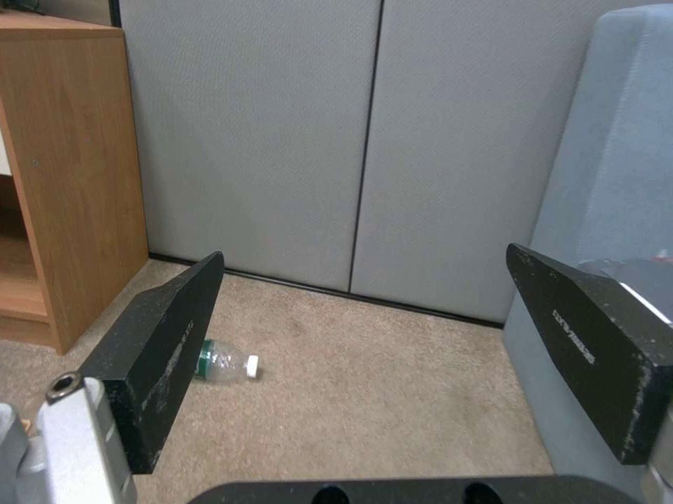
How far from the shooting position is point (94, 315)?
2.438 feet

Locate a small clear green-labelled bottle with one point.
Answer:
(223, 362)

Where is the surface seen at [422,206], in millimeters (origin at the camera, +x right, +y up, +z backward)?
(203, 82, -809)

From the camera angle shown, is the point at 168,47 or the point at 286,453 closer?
the point at 286,453

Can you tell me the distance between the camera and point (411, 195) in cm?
80.2

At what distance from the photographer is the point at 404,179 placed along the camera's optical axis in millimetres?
782

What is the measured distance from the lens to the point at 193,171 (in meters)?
0.848

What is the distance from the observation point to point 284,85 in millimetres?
753

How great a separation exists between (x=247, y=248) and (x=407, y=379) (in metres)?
0.482

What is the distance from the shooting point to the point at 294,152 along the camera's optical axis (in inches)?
31.73

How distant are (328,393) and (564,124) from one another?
622mm

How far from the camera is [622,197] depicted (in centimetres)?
55.9

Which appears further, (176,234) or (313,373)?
(176,234)

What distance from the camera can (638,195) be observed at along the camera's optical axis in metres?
0.555

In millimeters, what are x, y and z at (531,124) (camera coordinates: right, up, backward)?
(392, 194, -678)

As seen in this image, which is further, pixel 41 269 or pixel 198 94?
pixel 198 94

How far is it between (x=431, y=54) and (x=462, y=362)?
519 mm

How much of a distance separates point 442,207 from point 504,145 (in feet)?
0.551
